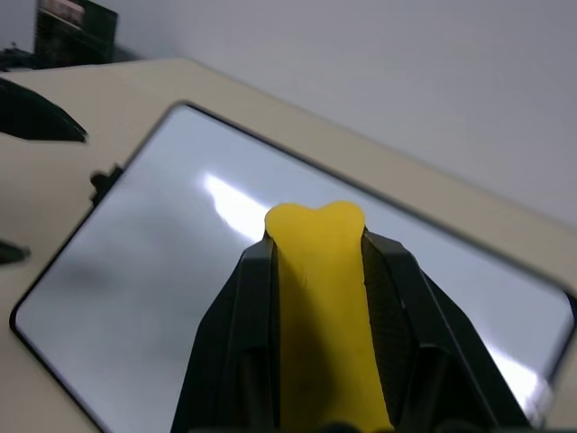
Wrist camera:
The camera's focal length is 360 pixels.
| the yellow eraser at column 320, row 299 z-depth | 9.0 cm |
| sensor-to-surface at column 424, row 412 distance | 6.5 cm |
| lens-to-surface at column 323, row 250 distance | 9.8 cm |
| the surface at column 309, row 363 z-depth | 8.5 cm |
